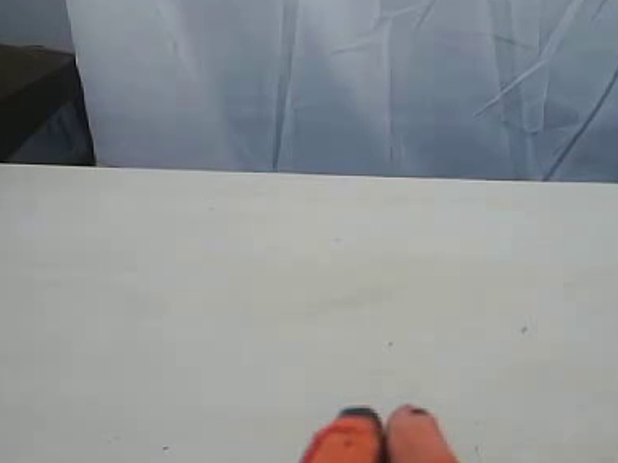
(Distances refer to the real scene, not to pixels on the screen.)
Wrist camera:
I'm wondering how far pixel (157,139) is from pixel (450,202). Tell me briefly.
approx 35.9 cm
I'm wondering how far pixel (412,399) is from pixel (94,323). Tell me briefly.
approx 20.7 cm
I'm wondering how far pixel (502,129) is from pixel (526,250). Tell me briefly.
approx 28.3 cm
In this picture, how far from the camera is pixel (450,202)? Tell me briefly.
Roughly 64.8 cm.
